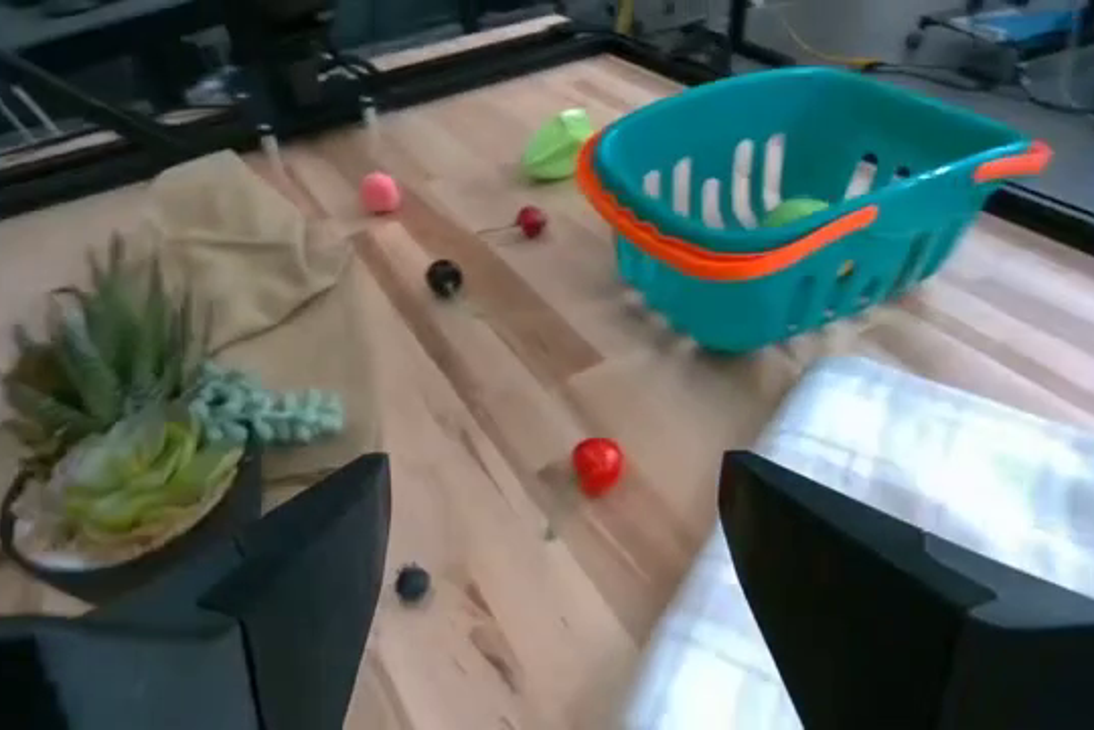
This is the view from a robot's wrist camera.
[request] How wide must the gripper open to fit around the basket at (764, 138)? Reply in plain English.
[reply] Around 22.8 centimeters across.
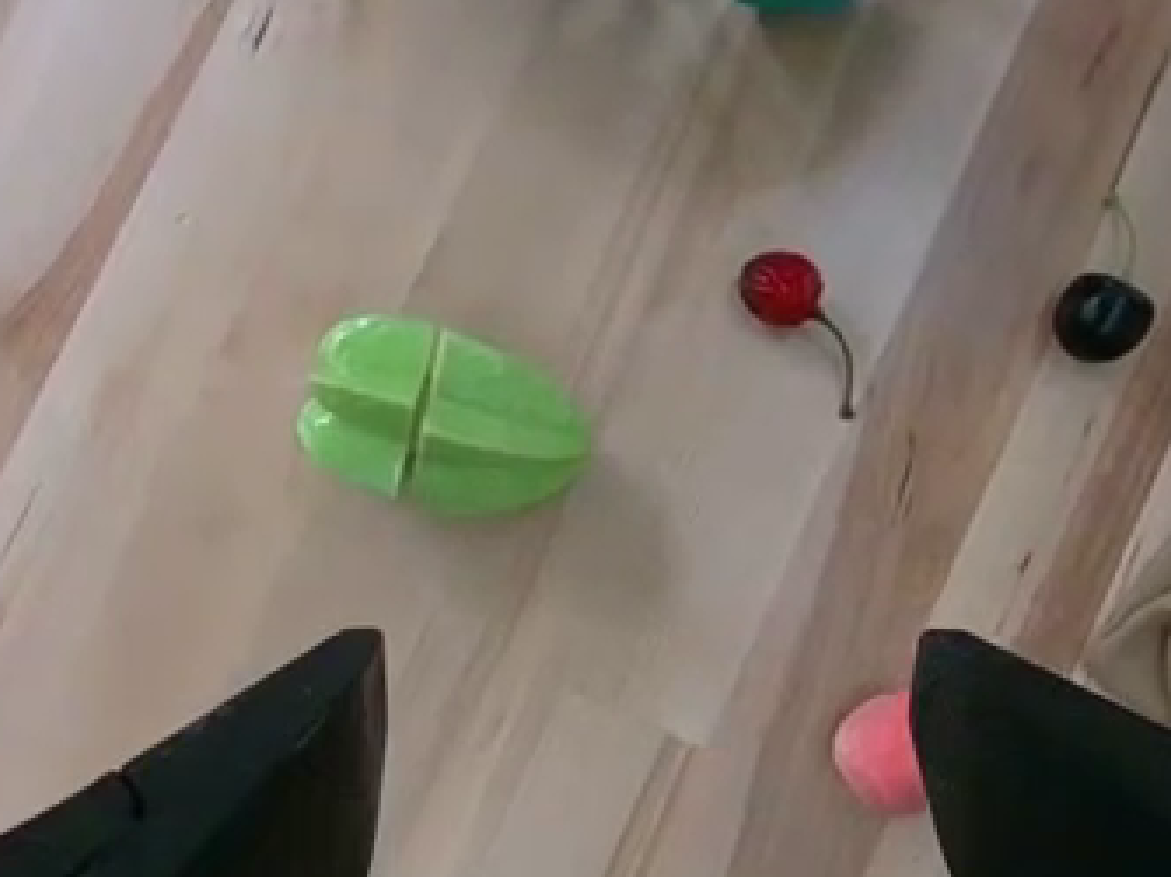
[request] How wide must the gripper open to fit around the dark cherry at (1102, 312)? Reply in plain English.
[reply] Around 2.4 centimeters across.
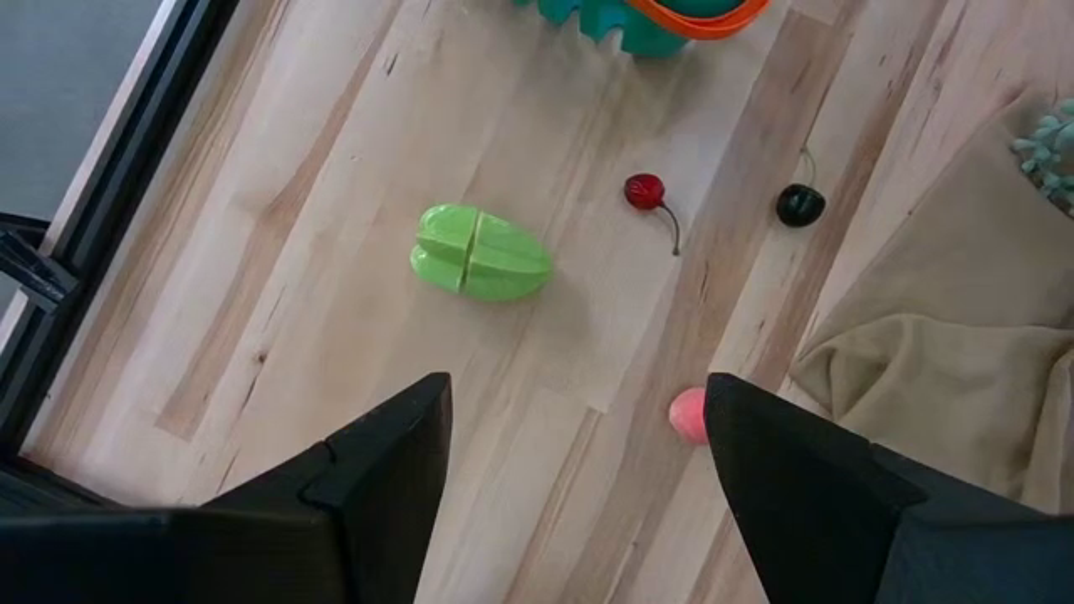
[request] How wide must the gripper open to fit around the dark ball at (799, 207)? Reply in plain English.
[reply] Around 2.6 centimeters across.
